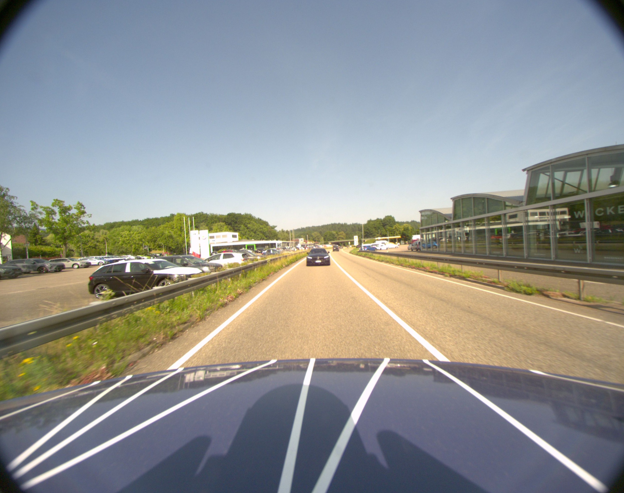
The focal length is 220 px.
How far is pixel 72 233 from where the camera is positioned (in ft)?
128

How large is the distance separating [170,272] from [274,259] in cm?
822

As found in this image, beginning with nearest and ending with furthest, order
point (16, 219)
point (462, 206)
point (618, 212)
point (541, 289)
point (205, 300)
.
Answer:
point (205, 300) → point (541, 289) → point (618, 212) → point (462, 206) → point (16, 219)

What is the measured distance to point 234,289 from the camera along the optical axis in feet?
25.3

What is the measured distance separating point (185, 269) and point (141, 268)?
2672mm

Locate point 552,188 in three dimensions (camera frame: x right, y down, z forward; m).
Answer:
(15.36, -3.71, 14.01)

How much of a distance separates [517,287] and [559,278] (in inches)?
51.9

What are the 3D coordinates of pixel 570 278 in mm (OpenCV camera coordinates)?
(6484, 808, 5457)

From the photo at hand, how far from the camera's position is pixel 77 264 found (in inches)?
1110

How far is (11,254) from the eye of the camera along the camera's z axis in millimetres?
50465

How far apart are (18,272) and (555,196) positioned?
40790 millimetres

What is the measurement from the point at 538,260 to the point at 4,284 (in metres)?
37.5

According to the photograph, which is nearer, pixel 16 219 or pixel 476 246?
pixel 476 246

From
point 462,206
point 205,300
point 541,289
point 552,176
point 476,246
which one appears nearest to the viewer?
point 205,300

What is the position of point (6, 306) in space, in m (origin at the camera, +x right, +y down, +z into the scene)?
(-11.88, 2.33, 8.56)

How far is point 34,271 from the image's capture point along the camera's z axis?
2257 centimetres

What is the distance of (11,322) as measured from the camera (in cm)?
651

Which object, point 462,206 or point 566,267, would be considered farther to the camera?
point 462,206

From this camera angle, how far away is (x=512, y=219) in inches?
1002

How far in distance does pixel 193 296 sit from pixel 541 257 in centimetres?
2092

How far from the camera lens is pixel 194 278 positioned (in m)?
8.97

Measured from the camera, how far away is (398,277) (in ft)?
35.4

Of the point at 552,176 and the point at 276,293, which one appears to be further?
the point at 552,176
